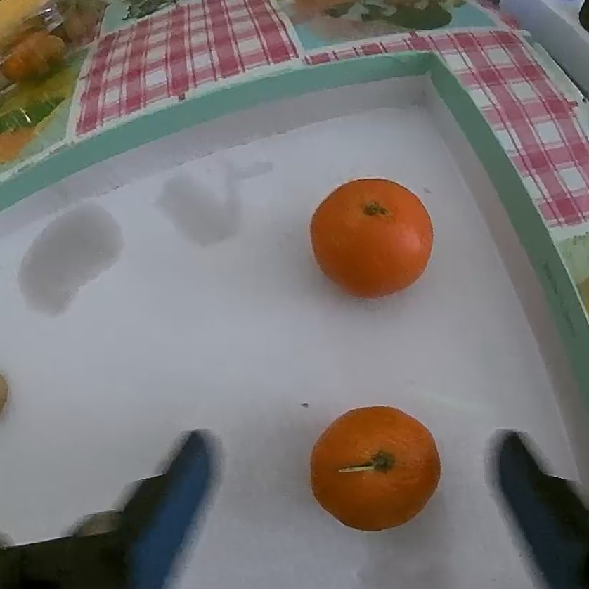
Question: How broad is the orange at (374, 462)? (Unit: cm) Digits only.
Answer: 3.4

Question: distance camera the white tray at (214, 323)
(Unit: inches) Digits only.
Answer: 5.8

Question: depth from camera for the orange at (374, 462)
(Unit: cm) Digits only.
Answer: 10.7

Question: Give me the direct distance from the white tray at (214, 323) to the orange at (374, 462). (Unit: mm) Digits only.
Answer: 77

